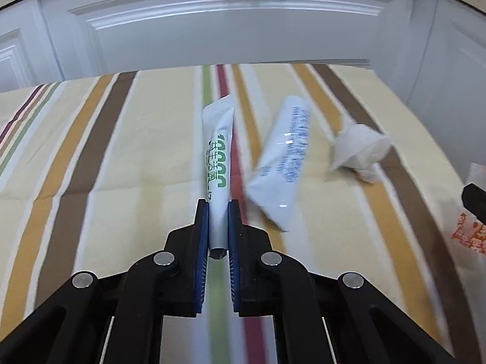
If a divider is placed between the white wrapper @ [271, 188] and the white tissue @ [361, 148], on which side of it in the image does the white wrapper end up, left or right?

left

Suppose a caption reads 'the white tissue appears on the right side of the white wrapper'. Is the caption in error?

no

